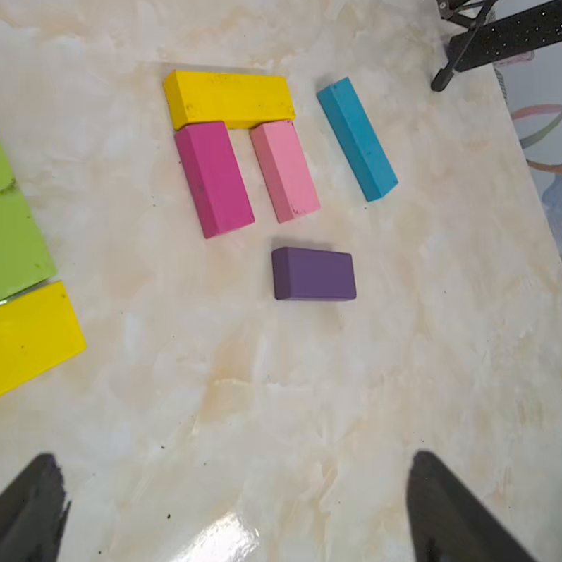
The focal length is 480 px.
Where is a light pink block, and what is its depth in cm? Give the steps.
Location: (274, 137)
Edges: (270, 123), (300, 216)
Apparent size = √((300 − 270)² + (216 − 123)²) = 98 px
Real size ≈ 5.9 cm
Depth = focal length × real size ÷ apparent size = 480 × 5.9 ÷ 98 = 28.9 cm
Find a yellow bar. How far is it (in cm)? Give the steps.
Location: (246, 101)
Edges: (229, 74), (230, 128)
Apparent size = √((230 − 229)² + (128 − 74)²) = 54 px
Real size ≈ 3.3 cm
Depth = focal length × real size ÷ apparent size = 480 × 3.3 ÷ 54 = 29.3 cm
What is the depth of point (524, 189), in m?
0.56
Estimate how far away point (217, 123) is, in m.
0.28
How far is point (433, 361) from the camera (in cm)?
37.1
